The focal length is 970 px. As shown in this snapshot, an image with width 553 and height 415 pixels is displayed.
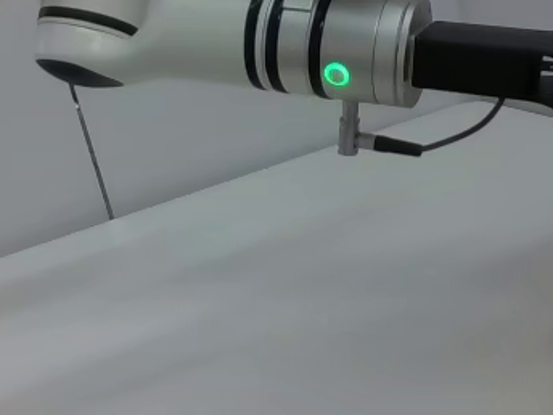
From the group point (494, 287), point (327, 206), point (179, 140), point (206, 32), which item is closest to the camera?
point (206, 32)

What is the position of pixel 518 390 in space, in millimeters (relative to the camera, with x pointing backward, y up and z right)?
(-492, -90, 120)

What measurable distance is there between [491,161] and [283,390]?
368 mm

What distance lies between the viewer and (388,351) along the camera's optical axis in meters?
0.562

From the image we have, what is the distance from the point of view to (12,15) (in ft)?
2.850

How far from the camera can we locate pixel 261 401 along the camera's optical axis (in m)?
0.542

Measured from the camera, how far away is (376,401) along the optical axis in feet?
1.690

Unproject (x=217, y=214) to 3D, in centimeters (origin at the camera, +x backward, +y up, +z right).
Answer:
(-87.4, -0.6, -5.3)

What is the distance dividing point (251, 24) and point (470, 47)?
11.3 centimetres

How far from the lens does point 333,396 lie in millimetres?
529

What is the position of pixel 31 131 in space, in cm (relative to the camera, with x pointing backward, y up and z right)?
(-89.8, 7.1, -22.6)

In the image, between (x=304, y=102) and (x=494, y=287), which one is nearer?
(x=494, y=287)

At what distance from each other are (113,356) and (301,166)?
1.189 ft

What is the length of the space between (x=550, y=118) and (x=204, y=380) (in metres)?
0.486

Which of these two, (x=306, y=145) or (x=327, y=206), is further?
(x=306, y=145)

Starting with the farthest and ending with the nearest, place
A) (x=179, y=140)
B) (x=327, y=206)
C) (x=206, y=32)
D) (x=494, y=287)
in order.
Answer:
(x=179, y=140)
(x=327, y=206)
(x=494, y=287)
(x=206, y=32)

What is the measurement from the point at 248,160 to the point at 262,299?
1.081 feet

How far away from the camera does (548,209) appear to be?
0.709 m

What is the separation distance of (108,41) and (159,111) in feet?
1.326

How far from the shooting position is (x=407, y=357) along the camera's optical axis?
1.808ft

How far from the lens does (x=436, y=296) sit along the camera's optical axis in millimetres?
616

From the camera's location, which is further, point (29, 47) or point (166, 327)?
point (29, 47)

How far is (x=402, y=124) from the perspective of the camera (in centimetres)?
101.2
